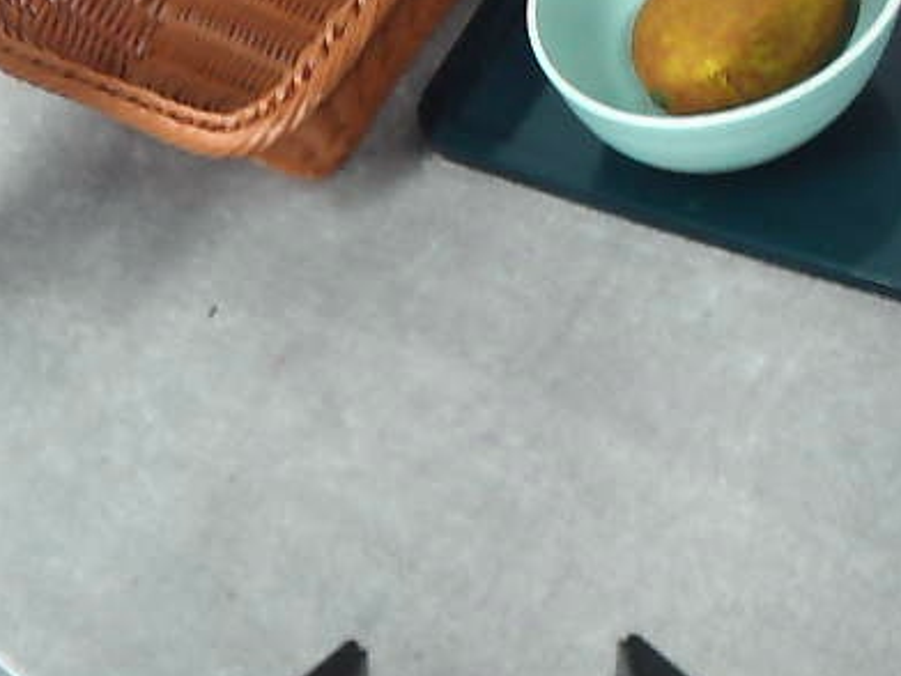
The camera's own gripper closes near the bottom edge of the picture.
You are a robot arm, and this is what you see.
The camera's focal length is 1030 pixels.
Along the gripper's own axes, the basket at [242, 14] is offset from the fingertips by 11 centimetres left, 7 centimetres up and 41 centimetres forward.
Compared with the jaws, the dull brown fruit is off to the right.
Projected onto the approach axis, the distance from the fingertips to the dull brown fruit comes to 26 centimetres.
